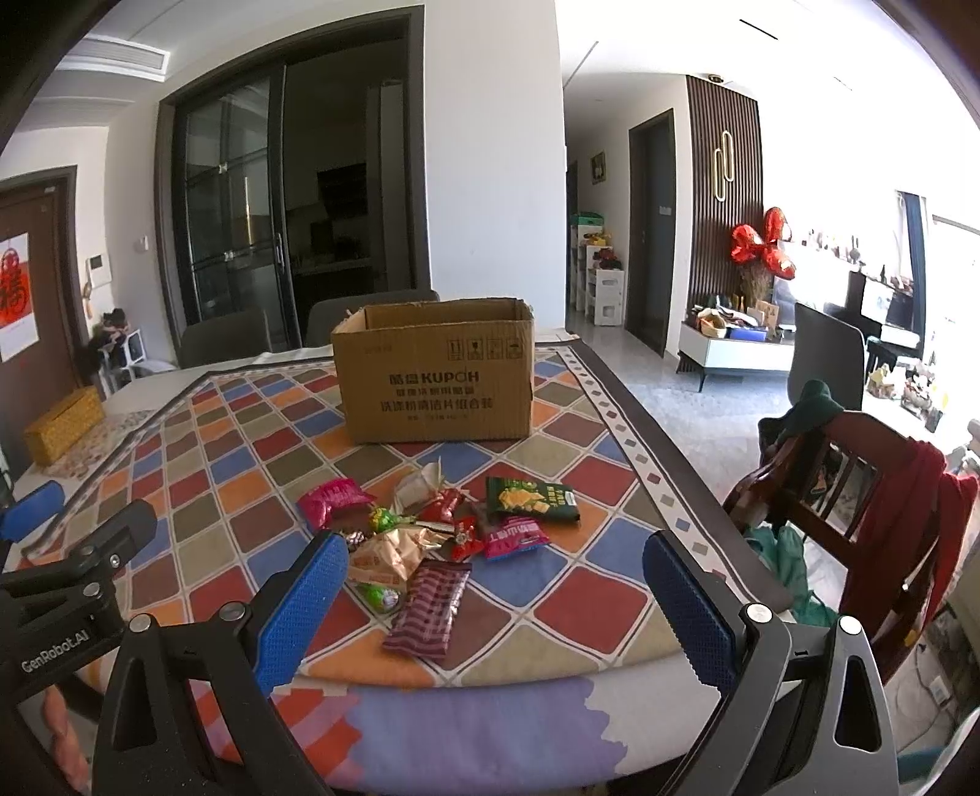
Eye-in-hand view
- Give three numbers, x, y, z, in inches: the position of the striped maroon pack relative to the camera, with axes x right, y down, z forward.
= (-1.8, 5.3, 9.7)
